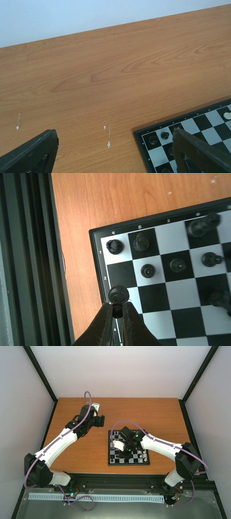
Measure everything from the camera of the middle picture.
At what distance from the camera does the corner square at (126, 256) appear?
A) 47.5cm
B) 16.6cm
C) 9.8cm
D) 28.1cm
B
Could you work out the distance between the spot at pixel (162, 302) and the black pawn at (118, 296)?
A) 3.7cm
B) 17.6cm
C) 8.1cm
C
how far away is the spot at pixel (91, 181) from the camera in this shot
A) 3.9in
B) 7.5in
B
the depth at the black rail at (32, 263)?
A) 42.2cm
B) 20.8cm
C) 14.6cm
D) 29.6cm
B
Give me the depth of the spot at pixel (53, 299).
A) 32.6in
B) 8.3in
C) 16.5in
B
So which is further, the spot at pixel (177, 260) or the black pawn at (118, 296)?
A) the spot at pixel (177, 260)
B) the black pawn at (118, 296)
A
